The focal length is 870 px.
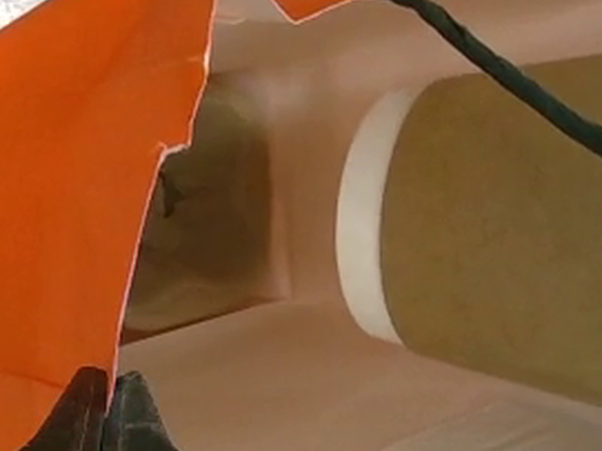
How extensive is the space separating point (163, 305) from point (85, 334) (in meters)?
0.238

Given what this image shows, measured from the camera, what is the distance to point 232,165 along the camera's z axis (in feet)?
1.324

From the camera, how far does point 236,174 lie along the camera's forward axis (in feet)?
1.328

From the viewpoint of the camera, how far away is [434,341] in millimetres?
200

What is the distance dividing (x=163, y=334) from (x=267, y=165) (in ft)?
0.300

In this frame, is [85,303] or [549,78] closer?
[85,303]

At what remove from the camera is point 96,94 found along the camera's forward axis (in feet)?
0.479

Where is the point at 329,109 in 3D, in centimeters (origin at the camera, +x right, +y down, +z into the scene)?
(1.1, -4.8, 37.6)

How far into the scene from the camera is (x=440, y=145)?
19.1 centimetres

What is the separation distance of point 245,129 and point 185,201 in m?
0.043

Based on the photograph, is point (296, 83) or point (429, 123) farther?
point (296, 83)

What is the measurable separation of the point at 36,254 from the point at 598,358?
0.107 meters

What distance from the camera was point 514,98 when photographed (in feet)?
0.603

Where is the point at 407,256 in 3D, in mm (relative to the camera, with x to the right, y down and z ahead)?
(22, 7, 194)

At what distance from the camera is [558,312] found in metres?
0.175

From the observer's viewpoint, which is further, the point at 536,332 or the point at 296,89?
the point at 296,89

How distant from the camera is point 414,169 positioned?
193 millimetres
